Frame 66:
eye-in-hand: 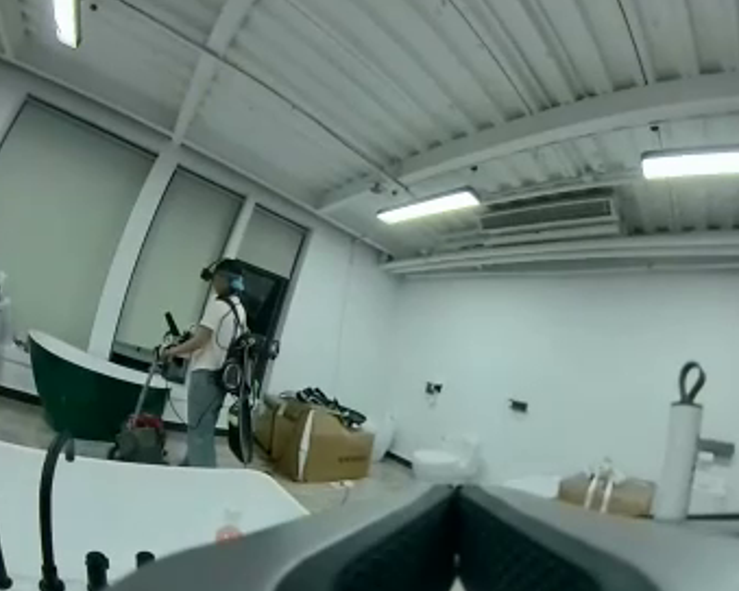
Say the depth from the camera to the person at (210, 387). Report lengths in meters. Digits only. 1.87
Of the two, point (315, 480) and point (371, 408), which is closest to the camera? point (315, 480)
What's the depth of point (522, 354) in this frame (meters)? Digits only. 2.87
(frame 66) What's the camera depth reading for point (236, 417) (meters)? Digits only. 1.93
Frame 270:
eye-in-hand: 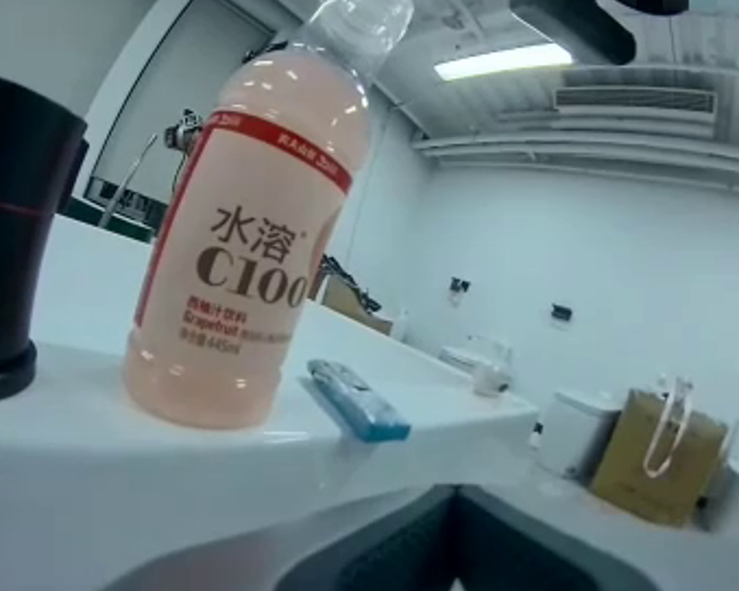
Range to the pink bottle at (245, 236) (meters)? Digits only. 0.10
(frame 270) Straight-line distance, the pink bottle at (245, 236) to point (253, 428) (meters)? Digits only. 0.07
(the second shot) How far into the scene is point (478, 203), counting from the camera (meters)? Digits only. 3.27
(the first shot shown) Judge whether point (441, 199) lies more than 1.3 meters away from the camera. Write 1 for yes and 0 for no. 1
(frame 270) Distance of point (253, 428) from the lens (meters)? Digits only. 0.12
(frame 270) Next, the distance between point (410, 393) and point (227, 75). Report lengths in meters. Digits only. 3.34
